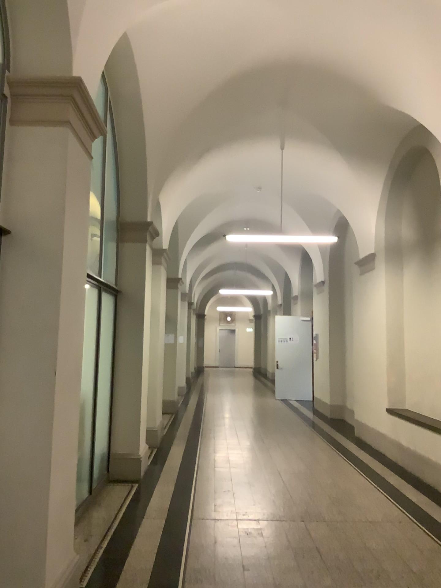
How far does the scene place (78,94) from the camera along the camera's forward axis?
2.86 metres

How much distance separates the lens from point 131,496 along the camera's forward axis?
15.7 ft

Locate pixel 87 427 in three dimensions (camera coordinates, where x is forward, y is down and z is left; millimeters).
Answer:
(4645, 1320, 1251)

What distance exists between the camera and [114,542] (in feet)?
12.5

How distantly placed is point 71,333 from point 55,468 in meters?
0.72

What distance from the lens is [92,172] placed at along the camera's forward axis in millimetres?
3309

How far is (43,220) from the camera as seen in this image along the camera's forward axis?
271 cm

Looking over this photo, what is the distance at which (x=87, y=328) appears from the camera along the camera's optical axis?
4.77 meters

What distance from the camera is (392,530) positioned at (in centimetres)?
417

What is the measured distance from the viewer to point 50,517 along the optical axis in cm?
256

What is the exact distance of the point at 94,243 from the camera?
4.69 meters

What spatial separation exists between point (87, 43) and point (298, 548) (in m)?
3.81

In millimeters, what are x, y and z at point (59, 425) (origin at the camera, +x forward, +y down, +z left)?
(2643, 739, 860)

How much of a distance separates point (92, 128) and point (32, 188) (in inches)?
24.1

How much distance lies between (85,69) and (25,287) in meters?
1.33

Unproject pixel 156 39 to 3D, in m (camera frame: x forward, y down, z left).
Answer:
(4.61, -2.33, 0.60)

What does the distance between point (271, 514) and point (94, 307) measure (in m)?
2.55
